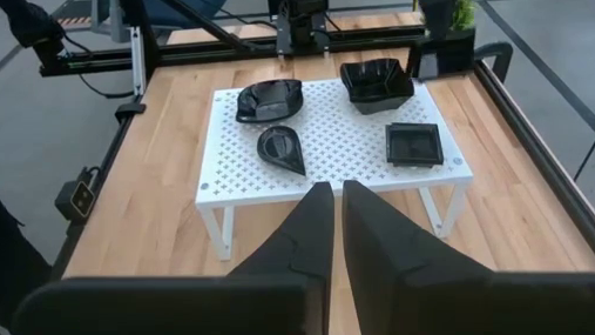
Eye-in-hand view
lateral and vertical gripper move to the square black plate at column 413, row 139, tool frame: right 12.1 cm, down 11.5 cm
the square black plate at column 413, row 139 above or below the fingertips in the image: above
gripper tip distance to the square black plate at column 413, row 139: 37.1 cm
